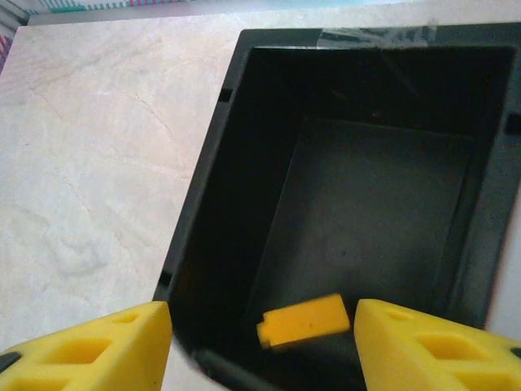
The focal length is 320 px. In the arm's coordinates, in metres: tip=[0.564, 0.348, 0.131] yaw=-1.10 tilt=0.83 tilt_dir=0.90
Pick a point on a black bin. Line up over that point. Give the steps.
Black bin: at (204, 204)
Going straight down, the gripper lands at: (321, 305)
Error right in the picture ≈ -0.045 m
Error up in the picture ≈ 0.046 m
Picture right, in the arm's axes = (cos(yaw), sin(yaw)) = (cos(-1.10), sin(-1.10)) = (0.454, -0.891)
Picture up, in the arm's axes = (-sin(yaw), cos(yaw)) = (0.891, 0.454)
Move = error right × picture right + error up × picture up = -0.045 × (0.454, -0.891) + 0.046 × (0.891, 0.454) = (0.021, 0.061) m
New position = tip + move = (0.564, 0.348) + (0.021, 0.061) = (0.585, 0.409) m
Distance to move = √(0.021² + 0.061²) = 0.065 m
Already lined up (within 0.02 m)? 0.065 ≥ 0.02, so no
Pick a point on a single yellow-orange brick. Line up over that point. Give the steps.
Single yellow-orange brick: at (303, 320)
Going straight down, the gripper lands at: (321, 305)
Error right in the picture ≈ -0.009 m
Error up in the picture ≈ -0.008 m
Picture right, in the arm's axes = (cos(yaw), sin(yaw)) = (cos(-1.10), sin(-1.10)) = (0.454, -0.891)
Picture up, in the arm's axes = (-sin(yaw), cos(yaw)) = (0.891, 0.454)
Move = error right × picture right + error up × picture up = -0.009 × (0.454, -0.891) + (-0.008) × (0.891, 0.454) = (-0.011, 0.004) m
New position = tip + move = (0.564, 0.348) + (-0.011, 0.004) = (0.553, 0.352) m
Distance to move = √((-0.011)² + 0.004²) = 0.012 m
Already lined up (within 0.02 m)? 0.012 < 0.02, so yes
